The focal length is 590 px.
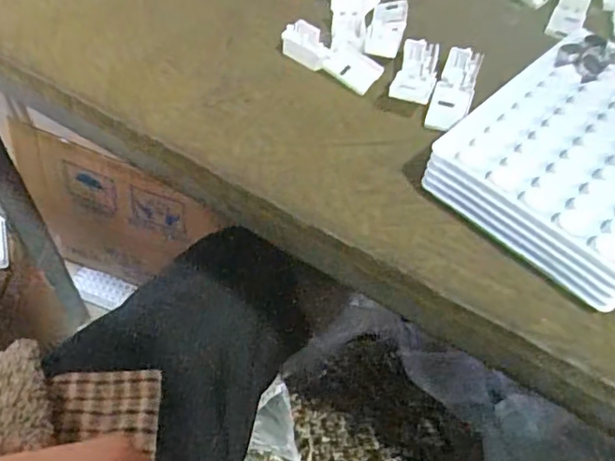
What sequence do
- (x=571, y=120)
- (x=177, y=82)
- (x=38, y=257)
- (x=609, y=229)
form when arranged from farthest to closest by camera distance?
(x=38, y=257), (x=177, y=82), (x=571, y=120), (x=609, y=229)

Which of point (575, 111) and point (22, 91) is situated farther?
point (22, 91)

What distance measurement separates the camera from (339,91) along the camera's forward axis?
1.024 feet

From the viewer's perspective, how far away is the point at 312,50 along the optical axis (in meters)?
0.319

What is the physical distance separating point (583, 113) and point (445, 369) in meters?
0.511

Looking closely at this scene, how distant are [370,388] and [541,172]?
0.675 m

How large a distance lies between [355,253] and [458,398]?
54.5 centimetres

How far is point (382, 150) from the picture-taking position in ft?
0.940

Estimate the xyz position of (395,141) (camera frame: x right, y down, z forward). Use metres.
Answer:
(0.043, -0.043, 0.287)

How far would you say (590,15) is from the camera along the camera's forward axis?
1.181 feet

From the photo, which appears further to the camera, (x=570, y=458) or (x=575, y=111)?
(x=570, y=458)

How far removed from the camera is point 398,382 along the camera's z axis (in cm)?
86.7

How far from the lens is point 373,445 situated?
737 mm

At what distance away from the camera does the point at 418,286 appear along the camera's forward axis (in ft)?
0.826

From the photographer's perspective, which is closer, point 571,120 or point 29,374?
point 571,120

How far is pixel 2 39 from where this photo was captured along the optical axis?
33.0 cm

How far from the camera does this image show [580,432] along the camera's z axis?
2.332ft

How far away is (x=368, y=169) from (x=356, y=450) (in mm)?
548

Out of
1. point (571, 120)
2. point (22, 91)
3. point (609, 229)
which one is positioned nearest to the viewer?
point (609, 229)

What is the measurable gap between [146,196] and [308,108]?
1.888 feet

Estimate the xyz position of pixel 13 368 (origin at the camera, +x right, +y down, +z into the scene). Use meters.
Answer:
(-0.180, 0.085, 0.361)

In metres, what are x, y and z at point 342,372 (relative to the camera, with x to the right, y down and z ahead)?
(0.052, 0.213, 0.876)

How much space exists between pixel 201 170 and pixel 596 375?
0.191 meters
